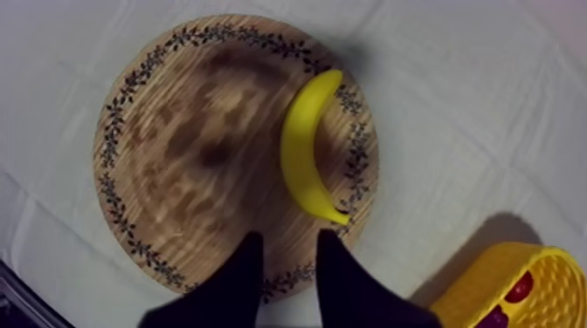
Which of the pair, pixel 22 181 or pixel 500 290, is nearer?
pixel 500 290

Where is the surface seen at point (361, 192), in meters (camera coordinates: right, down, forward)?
(0.057, 0.026, 0.332)

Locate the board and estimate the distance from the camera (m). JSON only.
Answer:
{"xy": [192, 148], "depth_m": 0.335}

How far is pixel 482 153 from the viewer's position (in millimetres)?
348

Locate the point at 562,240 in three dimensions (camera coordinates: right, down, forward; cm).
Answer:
(35.9, 10.4, 36.2)

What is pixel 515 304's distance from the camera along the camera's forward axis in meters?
0.364

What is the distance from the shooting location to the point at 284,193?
13.34 inches

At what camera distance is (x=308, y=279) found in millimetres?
336

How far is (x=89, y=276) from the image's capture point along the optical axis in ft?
1.118

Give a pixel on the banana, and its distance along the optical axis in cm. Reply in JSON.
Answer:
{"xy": [304, 148], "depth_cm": 30.5}

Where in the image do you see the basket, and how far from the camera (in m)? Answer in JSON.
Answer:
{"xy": [489, 280], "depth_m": 0.288}

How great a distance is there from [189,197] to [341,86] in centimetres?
19.1

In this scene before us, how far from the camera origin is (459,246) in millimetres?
355

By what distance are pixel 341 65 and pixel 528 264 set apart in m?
0.264

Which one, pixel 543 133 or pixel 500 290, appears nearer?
pixel 500 290

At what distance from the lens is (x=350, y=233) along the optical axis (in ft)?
1.096

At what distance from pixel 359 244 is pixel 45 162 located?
0.386 metres

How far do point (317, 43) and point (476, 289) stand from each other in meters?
0.298

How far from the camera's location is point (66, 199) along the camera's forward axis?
0.333 m

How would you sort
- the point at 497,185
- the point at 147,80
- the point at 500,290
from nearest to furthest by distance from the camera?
the point at 500,290
the point at 147,80
the point at 497,185
